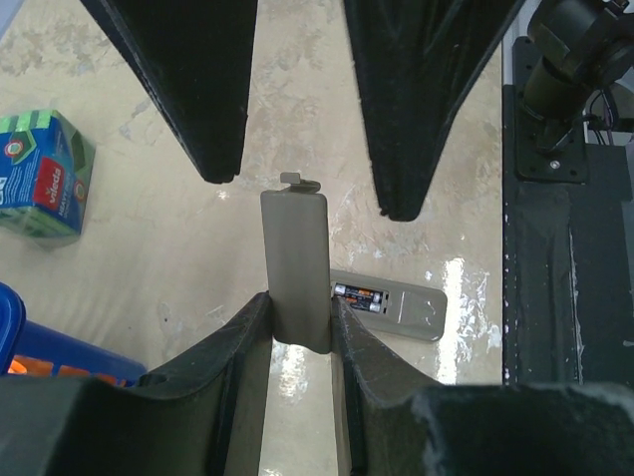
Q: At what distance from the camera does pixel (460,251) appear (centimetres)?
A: approx. 38.9 centimetres
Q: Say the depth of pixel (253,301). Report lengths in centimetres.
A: approx. 13.4 centimetres
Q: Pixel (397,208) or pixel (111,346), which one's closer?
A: pixel (397,208)
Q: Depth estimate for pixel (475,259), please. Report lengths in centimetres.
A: approx. 38.5 centimetres
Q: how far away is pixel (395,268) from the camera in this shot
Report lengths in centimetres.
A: approx. 38.9 centimetres
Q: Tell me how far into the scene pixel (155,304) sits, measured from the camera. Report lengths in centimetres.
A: approx. 39.8 centimetres
